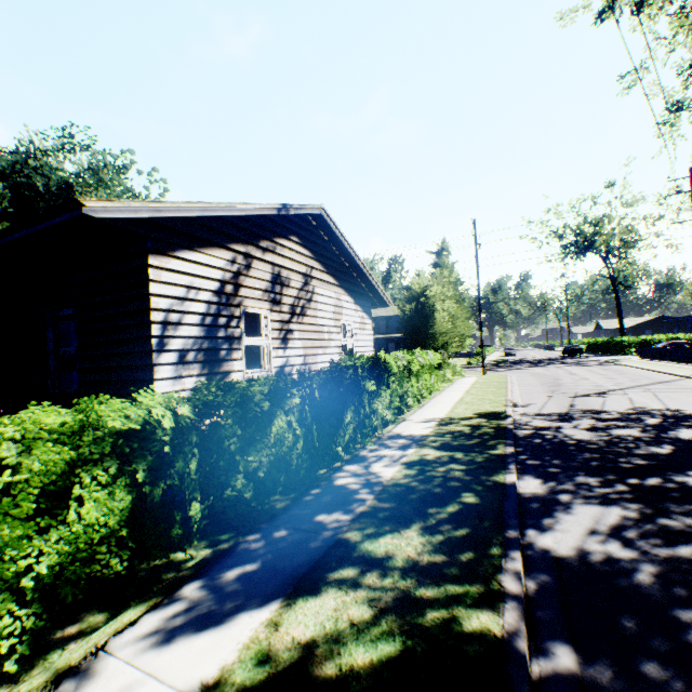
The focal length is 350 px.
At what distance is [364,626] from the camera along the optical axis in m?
2.98

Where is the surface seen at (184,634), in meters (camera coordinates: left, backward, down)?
(1.41, -3.01, 2.51)

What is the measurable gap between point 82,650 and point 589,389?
19.5 m

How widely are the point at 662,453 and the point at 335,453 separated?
6768 millimetres

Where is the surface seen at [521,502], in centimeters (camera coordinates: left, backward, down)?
(-274, -539, 243)

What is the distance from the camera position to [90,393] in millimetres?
6359

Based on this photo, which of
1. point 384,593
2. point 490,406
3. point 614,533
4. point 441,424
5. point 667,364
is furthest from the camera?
point 667,364

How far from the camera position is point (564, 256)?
53.3 metres

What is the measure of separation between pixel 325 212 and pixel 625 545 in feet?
31.6

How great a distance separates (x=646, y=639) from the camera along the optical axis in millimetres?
2828

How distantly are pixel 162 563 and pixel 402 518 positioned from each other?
311cm

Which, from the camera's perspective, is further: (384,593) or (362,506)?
(362,506)

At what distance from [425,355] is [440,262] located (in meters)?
63.6

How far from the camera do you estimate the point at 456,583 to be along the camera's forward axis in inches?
136

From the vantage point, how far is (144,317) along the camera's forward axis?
5.71m

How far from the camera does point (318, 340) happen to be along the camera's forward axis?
10.6 meters

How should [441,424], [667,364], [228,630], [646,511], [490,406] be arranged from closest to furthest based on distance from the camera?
[228,630] → [646,511] → [441,424] → [490,406] → [667,364]

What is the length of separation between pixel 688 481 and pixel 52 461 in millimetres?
8848

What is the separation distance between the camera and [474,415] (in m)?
11.6

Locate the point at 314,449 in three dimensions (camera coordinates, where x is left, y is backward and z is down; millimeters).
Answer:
(650, -7055, 2105)

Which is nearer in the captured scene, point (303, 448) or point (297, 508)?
point (297, 508)

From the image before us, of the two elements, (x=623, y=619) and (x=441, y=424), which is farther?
(x=441, y=424)

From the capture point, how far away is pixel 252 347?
57.0 ft
